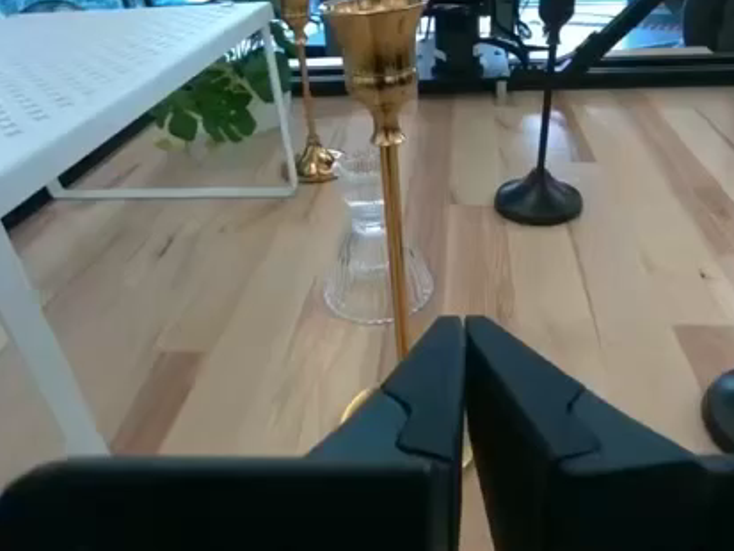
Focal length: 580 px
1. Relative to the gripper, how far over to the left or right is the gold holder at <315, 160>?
left: 102 mm
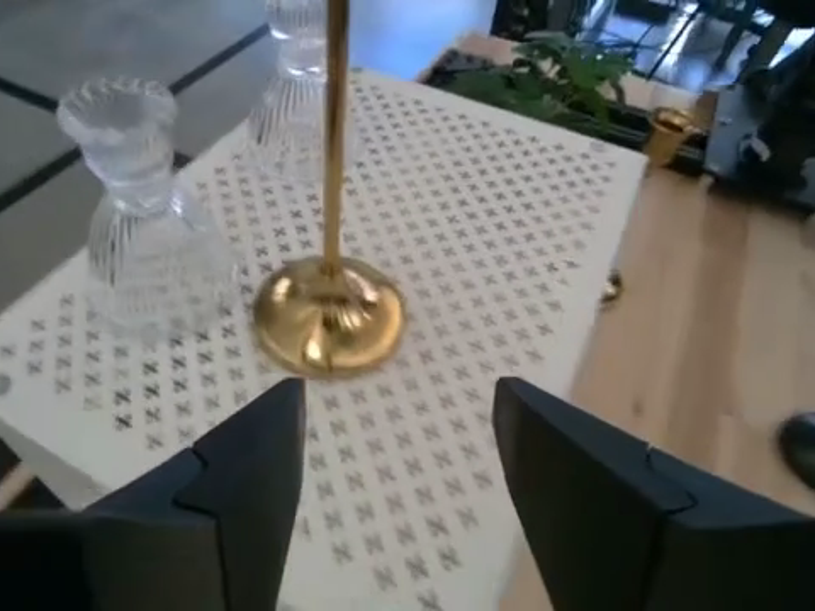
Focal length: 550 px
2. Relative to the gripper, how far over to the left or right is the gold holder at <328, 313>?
left: 21 mm
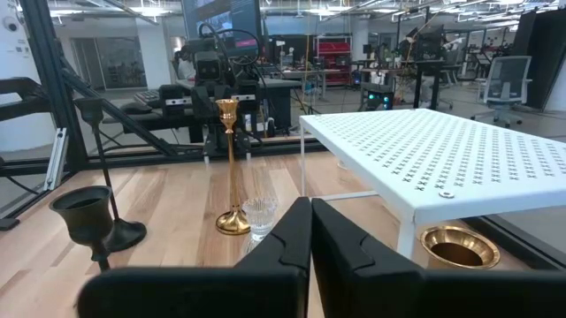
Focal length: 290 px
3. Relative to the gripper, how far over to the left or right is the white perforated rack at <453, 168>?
right: 129 mm
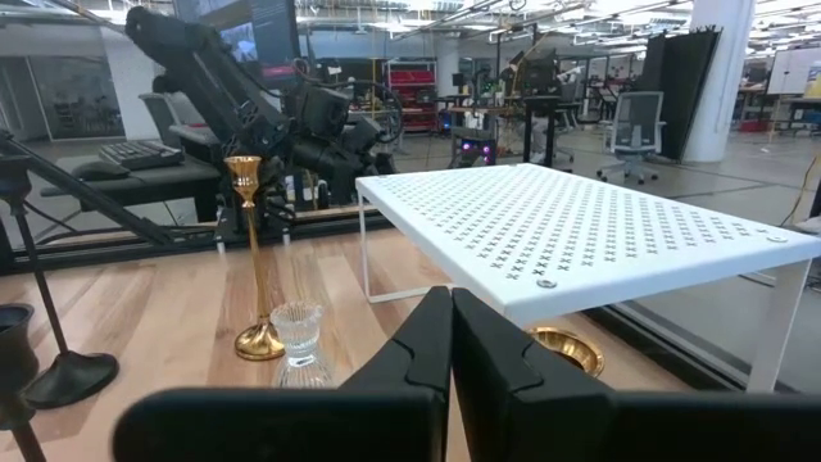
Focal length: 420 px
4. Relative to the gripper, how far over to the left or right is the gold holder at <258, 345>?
left: 164 mm
